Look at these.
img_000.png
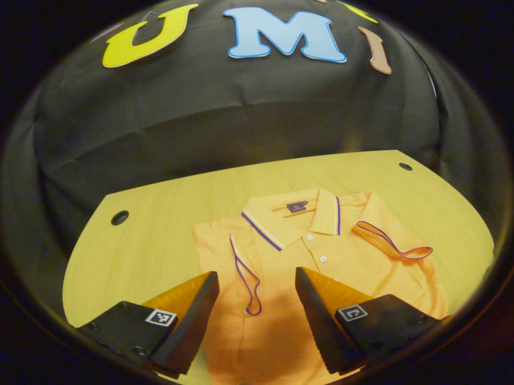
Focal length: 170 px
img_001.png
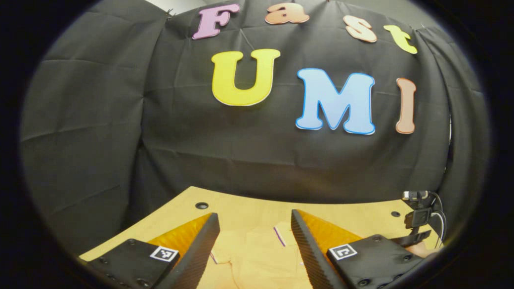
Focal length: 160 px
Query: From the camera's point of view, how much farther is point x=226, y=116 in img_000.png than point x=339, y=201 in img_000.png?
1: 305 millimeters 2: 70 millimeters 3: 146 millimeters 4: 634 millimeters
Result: 3
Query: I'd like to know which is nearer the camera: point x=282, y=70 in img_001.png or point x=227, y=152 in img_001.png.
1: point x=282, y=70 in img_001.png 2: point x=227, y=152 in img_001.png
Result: 1
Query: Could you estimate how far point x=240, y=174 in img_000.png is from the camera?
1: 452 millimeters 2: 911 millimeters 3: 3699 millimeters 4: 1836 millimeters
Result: 1
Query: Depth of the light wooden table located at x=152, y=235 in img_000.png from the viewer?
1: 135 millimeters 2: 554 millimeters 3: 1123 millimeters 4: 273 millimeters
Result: 4
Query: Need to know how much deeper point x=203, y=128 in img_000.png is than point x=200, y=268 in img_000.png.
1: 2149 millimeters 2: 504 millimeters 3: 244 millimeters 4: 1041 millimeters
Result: 3
